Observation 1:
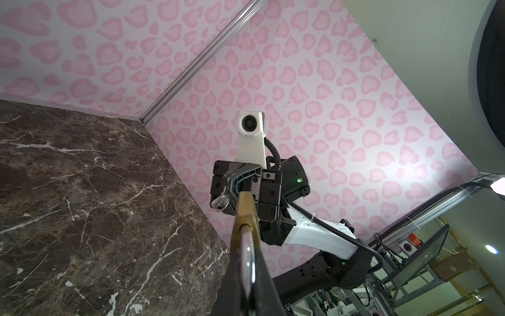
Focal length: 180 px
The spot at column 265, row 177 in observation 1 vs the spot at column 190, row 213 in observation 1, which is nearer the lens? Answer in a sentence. Between the spot at column 190, row 213 in observation 1 and the spot at column 265, row 177 in observation 1, the nearer to the camera turns out to be the spot at column 265, row 177 in observation 1.
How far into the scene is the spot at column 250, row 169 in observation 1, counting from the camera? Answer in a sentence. The distance between the lens and the spot at column 250, row 169 in observation 1 is 0.219 meters.
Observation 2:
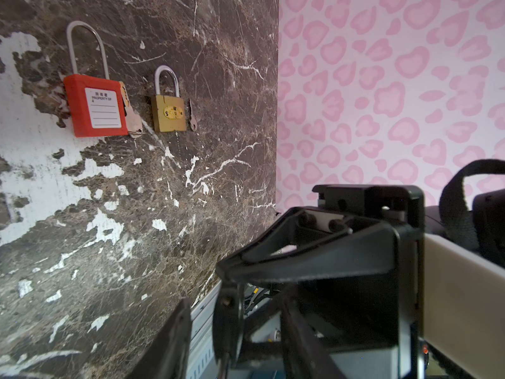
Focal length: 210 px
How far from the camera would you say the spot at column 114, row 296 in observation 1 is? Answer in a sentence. The distance between the lens and the spot at column 114, row 296 in observation 1 is 0.346 meters.
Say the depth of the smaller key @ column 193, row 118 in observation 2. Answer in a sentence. Measured from the camera, the smaller key @ column 193, row 118 in observation 2 is 0.310 meters away.
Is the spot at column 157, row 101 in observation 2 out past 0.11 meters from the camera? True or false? true
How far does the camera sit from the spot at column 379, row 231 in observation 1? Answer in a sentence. Relative to the camera, the spot at column 379, row 231 in observation 1 sits at a depth of 0.722 meters.
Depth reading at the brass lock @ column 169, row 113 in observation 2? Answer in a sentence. The depth of the brass lock @ column 169, row 113 in observation 2 is 0.249 meters.
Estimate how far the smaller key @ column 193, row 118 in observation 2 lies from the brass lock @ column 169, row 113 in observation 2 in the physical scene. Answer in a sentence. Going straight from the brass lock @ column 169, row 113 in observation 2 to the smaller key @ column 193, row 118 in observation 2 covers 0.063 meters.
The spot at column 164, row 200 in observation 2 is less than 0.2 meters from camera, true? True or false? false
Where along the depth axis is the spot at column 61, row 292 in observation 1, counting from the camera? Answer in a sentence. The estimated depth of the spot at column 61, row 292 in observation 1 from the camera is 0.291 meters.
